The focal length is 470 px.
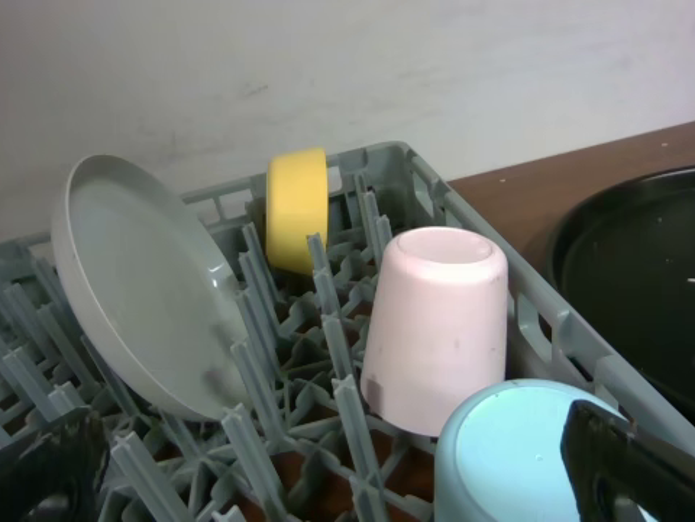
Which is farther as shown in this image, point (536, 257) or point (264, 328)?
point (536, 257)

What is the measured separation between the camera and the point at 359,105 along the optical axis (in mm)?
573

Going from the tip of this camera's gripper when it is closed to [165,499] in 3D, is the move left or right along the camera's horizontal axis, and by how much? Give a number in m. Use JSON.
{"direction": "left", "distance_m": 0.090}

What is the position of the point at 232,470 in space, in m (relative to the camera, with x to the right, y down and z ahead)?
(-0.070, 0.126, 0.281)

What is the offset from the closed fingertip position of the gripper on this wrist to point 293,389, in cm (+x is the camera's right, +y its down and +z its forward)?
(-3.6, 5.8, 24.0)

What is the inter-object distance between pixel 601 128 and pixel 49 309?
2.200 ft

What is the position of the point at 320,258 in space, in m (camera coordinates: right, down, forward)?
(-0.021, -0.002, 0.360)

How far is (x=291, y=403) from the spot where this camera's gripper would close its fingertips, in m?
0.24

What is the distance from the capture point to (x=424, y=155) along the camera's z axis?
611 mm

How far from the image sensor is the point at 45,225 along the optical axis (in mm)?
602

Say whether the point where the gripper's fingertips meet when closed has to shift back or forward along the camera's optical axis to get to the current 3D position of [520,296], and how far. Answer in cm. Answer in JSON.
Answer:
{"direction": "forward", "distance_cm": 14.3}

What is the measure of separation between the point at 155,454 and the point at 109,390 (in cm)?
8.0

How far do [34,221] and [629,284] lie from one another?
2.198 ft

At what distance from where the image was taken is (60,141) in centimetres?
55.4

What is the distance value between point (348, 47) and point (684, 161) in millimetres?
404

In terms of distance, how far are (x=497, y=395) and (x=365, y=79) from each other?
482 mm

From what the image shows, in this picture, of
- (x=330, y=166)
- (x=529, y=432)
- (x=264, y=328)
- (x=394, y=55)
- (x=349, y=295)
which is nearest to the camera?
(x=529, y=432)

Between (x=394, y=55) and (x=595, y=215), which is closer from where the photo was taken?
(x=595, y=215)

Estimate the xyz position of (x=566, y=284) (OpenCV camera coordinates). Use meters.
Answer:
(0.177, 0.019, 0.382)

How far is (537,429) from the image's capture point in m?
0.14

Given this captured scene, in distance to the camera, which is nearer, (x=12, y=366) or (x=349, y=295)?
(x=12, y=366)

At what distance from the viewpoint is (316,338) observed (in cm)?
37.4

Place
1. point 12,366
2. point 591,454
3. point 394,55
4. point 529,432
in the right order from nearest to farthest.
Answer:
point 591,454 → point 529,432 → point 12,366 → point 394,55

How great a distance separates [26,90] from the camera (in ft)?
1.72

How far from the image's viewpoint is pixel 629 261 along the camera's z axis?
395 mm

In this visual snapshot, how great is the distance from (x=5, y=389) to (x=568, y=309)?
1.399ft

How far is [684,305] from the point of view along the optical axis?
338mm
